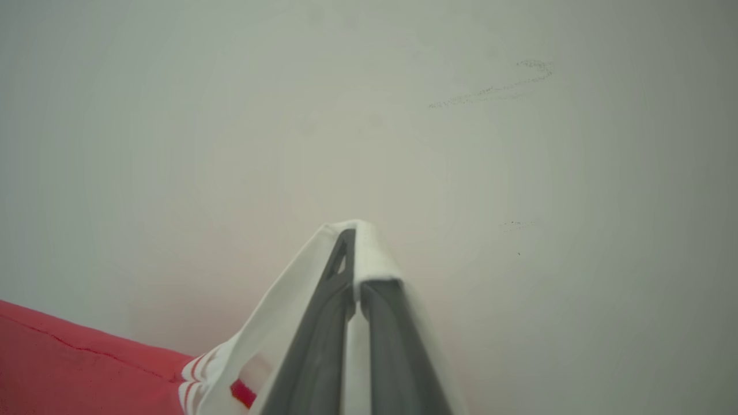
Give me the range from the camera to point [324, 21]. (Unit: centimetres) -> about 28.9 cm
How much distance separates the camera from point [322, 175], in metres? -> about 0.317 m
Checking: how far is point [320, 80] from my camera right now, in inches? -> about 11.9 in
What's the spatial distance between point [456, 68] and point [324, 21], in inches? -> about 5.7 in
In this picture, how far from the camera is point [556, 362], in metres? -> about 0.277 m
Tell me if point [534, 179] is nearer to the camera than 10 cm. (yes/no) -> no
